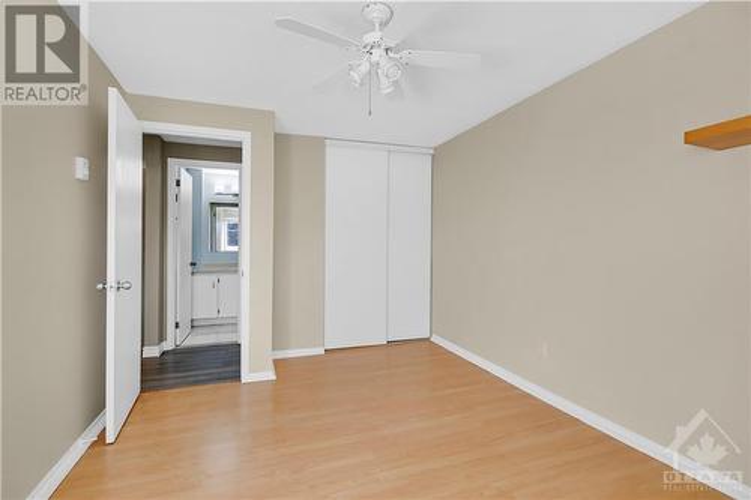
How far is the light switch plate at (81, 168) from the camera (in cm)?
212.5
